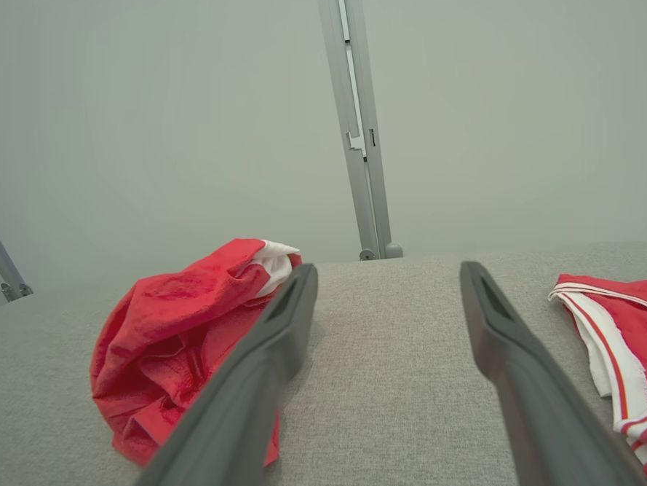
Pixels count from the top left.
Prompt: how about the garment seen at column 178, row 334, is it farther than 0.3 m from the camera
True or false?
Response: False.

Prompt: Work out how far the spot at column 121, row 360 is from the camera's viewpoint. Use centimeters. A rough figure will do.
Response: The camera is 25 cm from the spot at column 121, row 360.

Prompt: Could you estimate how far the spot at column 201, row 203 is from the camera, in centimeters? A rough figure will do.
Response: It's about 88 cm away.

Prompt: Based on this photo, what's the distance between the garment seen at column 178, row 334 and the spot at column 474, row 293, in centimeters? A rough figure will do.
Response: Roughly 22 cm in a straight line.

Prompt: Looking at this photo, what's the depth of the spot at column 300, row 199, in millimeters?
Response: 824 mm.

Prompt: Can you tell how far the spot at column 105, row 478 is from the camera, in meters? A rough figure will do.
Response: Somewhere near 0.26 m.

